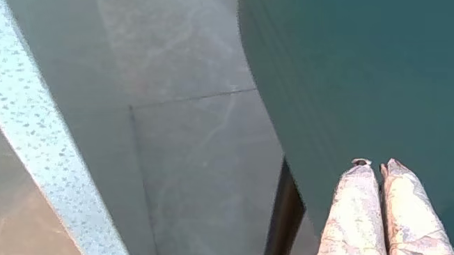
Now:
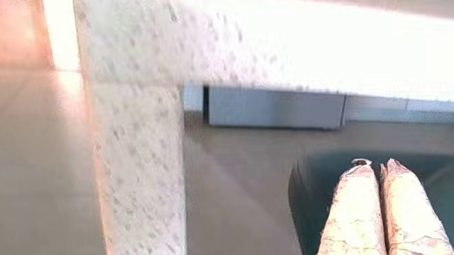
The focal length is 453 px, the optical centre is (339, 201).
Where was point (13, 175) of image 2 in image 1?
out of view
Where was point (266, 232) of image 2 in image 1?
[183, 19]
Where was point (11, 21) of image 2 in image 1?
out of view
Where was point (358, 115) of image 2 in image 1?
out of view
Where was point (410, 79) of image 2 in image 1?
out of view
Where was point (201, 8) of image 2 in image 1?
out of view
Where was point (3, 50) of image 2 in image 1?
out of view
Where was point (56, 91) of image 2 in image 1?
out of view
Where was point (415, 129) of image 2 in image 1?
out of view
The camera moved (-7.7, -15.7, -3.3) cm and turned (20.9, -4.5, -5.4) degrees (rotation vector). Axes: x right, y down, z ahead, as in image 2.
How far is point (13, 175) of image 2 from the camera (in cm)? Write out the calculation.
In image 1: out of view, so can't triangulate
Depth by eye ≈ 148.1 cm
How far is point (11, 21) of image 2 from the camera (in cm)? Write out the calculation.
In image 1: out of view, so can't triangulate
Depth by eye ≈ 263.3 cm
